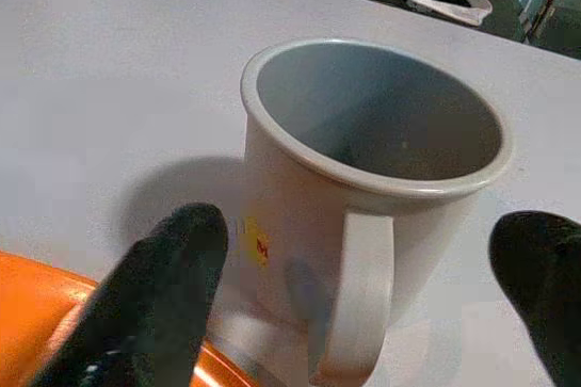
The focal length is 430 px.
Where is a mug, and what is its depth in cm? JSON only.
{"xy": [352, 246], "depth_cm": 10.3}
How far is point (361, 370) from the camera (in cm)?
10.0
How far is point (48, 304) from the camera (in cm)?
13.2
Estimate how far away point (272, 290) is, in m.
0.149
